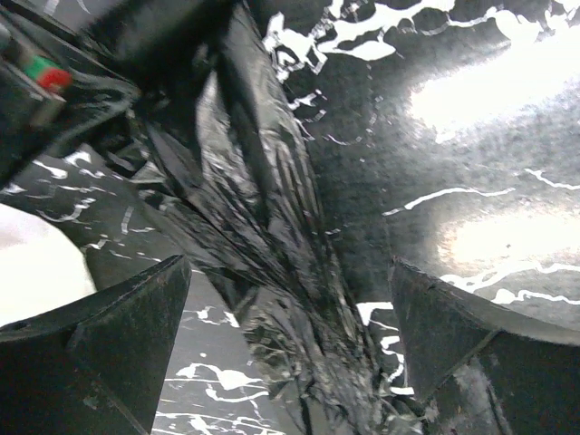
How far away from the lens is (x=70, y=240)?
0.686ft

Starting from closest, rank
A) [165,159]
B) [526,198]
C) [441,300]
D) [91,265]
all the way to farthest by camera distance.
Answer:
[441,300]
[526,198]
[165,159]
[91,265]

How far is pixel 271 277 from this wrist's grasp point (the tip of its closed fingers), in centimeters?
3.7

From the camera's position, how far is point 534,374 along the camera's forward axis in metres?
0.061

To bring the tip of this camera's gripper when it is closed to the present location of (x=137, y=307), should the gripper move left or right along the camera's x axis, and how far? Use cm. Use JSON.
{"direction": "left", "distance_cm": 4.2}

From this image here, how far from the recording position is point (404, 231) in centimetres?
16.5

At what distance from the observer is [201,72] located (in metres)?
0.161

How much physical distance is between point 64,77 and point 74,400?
3.11 inches

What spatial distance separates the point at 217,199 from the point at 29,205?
123 millimetres

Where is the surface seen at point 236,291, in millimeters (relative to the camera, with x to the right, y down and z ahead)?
(-30, 39, 193)

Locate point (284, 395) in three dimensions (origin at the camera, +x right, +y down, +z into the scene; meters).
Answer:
(-0.004, 0.103, 0.208)

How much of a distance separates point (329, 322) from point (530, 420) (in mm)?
123

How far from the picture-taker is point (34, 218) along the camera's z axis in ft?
0.679

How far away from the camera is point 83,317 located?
8.1 cm

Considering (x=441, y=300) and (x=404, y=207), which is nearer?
(x=441, y=300)

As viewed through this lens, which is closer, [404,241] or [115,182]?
[404,241]

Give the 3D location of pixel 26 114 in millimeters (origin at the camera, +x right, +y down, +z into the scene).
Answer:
(-63, -25, 83)

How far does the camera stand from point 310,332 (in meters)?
0.189

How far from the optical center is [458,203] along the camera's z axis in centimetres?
15.6

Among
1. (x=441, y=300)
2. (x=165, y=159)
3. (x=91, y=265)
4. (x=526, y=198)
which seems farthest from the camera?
(x=91, y=265)

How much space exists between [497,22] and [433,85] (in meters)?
0.031

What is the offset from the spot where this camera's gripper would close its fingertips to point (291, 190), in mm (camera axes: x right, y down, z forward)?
(2, -34, 19)

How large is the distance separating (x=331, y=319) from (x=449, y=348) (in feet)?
0.311

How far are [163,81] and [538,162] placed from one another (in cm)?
17.0

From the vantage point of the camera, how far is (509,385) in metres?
0.067

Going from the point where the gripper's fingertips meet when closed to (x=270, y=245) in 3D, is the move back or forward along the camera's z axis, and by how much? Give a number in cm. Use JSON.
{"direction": "forward", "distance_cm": 2.8}

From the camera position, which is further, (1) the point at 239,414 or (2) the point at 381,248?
(1) the point at 239,414
